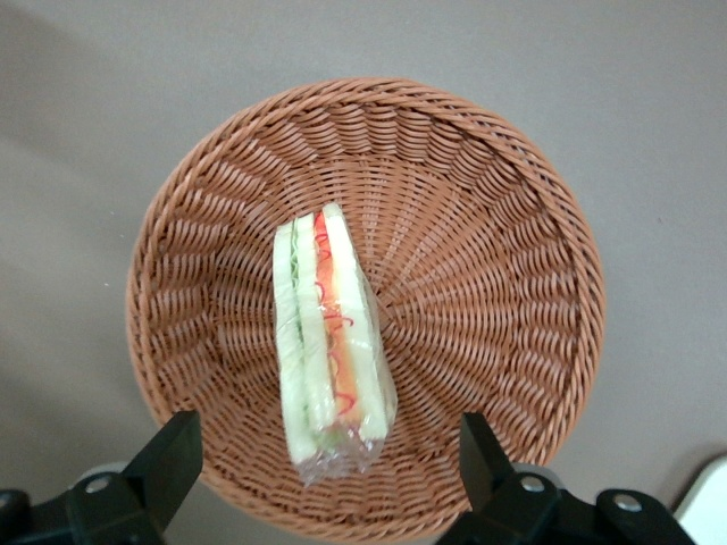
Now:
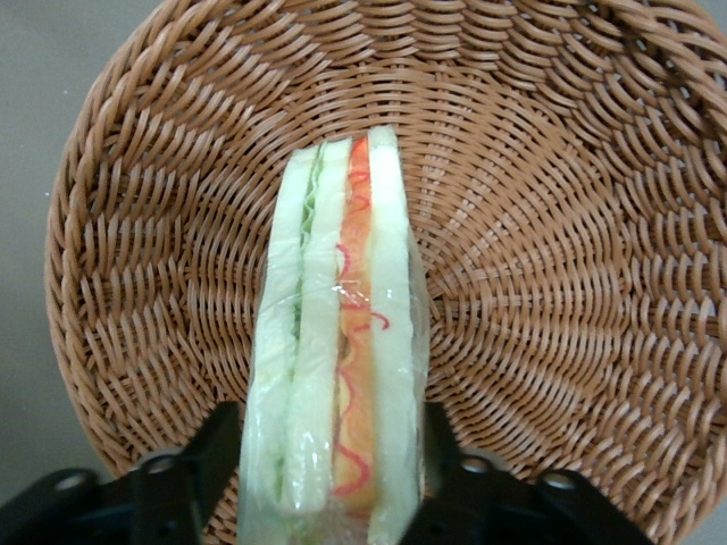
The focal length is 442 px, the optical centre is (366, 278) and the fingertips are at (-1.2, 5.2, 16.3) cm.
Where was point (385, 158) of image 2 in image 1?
[336, 223]
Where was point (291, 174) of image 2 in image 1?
[278, 243]
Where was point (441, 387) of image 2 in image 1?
[405, 366]
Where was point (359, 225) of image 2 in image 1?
[326, 268]
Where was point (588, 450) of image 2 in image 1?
[512, 389]
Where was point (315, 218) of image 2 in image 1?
[299, 269]
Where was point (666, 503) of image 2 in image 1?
[556, 408]
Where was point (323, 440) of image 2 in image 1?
[327, 390]
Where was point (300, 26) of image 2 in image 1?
[268, 152]
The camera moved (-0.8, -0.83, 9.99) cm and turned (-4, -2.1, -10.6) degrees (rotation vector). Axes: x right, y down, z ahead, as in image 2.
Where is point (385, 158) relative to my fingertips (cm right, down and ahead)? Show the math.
Match in image 1: (336, 223)
Lens distortion: small
Without the rotation = (336, 223) rotated by (4, 2.1, 10.6) degrees = (365, 188)
Shift in y = 188 - 158 = 30 px
Pixels from centre = 188 - 278 = -90 px
Depth = (focal length × move down - pixels from centre × move ahead) / shift = (442 × (-0.83) - (-90) × 9.99) / 30 = (-366.86 - (-899.1)) / 30 = 532.24 / 30 = 17.7 cm
Right of the camera = (x - centre x) × depth / focal length = (385 - 366) × 17.7 / 442 = 0.8 cm
Down from the camera = (y - centre y) × depth / focal length = (158 - 278) × 17.7 / 442 = -4.8 cm
Offset = (right, down, depth) - fingertips = (0.8, -4.8, 17.7) - (-1.2, 5.2, 16.3) = (2.0, -10.0, 1.4) cm
If I closed now, would that point be between the fingertips? no
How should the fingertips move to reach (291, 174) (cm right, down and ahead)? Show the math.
Match in image 1: (278, 243)
Lens distortion: small
Without the rotation = (278, 243) rotated by (4, 2.1, 10.6) degrees = (305, 198)
Shift in y = 198 - 174 = 24 px
Pixels from centre = 198 - 278 = -80 px
Depth = (focal length × move down - pixels from centre × move ahead) / shift = (442 × (-0.83) - (-80) × 9.99) / 24 = (-366.86 - (-799.2)) / 24 = 432.34 / 24 = 18.0 cm
Right of the camera = (x - centre x) × depth / focal length = (291 - 366) × 18.0 / 442 = -3.1 cm
Down from the camera = (y - centre y) × depth / focal length = (174 - 278) × 18.0 / 442 = -4.2 cm
Offset = (right, down, depth) - fingertips = (-3.1, -4.2, 18.0) - (-1.2, 5.2, 16.3) = (-1.9, -9.4, 1.7) cm
If I closed now, would that point be between the fingertips? no
